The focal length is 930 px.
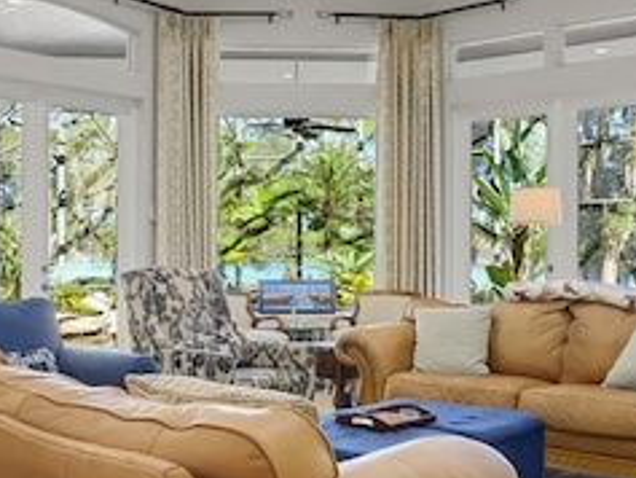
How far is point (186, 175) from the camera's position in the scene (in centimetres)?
726

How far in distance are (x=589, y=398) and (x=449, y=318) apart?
1.10 meters

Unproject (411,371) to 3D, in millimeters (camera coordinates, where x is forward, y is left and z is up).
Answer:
(5206, -513, -739)

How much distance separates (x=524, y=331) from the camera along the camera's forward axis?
519 cm

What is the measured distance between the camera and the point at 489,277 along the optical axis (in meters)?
7.61

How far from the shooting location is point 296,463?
5.55 ft

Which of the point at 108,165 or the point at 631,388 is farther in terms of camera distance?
the point at 108,165

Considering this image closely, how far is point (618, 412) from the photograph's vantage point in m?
4.25

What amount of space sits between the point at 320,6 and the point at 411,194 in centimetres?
171

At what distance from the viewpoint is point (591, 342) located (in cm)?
496

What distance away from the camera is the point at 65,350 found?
4776 mm

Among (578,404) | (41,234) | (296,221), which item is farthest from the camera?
(296,221)

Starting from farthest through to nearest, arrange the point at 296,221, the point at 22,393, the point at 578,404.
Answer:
1. the point at 296,221
2. the point at 578,404
3. the point at 22,393

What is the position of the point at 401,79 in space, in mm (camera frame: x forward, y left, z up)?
(7571, -659, 1291)

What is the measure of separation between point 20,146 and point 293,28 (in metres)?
2.44

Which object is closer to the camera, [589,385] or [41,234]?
[589,385]

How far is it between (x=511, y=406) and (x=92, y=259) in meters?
3.72

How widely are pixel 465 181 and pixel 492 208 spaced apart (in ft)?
1.00

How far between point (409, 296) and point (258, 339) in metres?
1.07

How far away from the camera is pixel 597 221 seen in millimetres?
7086

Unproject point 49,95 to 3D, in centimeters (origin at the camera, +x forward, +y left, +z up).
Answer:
(671, 199, 106)

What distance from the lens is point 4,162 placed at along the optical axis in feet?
21.4
